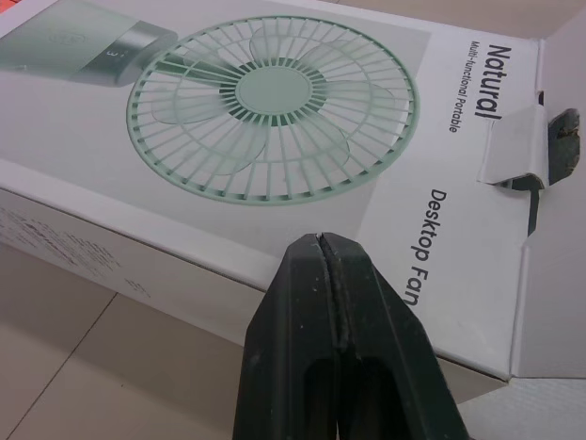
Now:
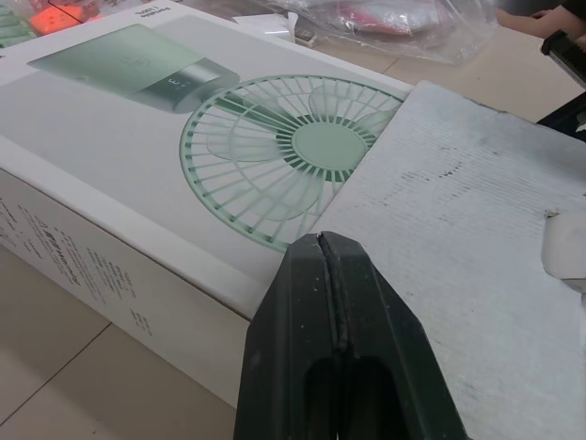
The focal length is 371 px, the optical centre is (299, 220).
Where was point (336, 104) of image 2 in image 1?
[278, 44]
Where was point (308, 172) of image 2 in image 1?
[253, 122]
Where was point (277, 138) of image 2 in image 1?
[220, 92]
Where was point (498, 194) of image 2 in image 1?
[443, 108]
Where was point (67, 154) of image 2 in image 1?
[22, 149]
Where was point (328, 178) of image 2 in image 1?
[274, 123]
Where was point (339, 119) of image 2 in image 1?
[281, 60]
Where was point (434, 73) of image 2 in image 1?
out of view
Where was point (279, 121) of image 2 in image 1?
[221, 74]
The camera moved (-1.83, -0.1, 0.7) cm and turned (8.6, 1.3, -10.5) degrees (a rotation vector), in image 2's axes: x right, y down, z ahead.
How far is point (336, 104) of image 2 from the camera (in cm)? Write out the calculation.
Match in image 1: (278, 44)
Lens distortion: small
Without the rotation = (278, 44) rotated by (-8.6, -1.3, 10.5) degrees = (297, 106)
Shift in x = 297 − 336 = -39 px
Pixels from centre = 297 − 299 = -2 px
Depth = (focal length × move right − pixels from centre × move ahead) / shift = (371 × (-1.83) − (-2) × 0.7) / (-39) = (-678.93 − (-1.4)) / (-39) = -677.53 / (-39) = 17.4 cm
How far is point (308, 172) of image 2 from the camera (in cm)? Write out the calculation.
Match in image 1: (253, 122)
Lens distortion: small
Without the rotation = (253, 122) rotated by (-8.6, -1.3, 10.5) degrees = (259, 172)
Shift in x = 259 − 308 = -49 px
Pixels from centre = 259 − 299 = -40 px
Depth = (focal length × move right − pixels from centre × move ahead) / shift = (371 × (-1.83) − (-40) × 0.7) / (-49) = (-678.93 − (-28)) / (-49) = -650.93 / (-49) = 13.3 cm
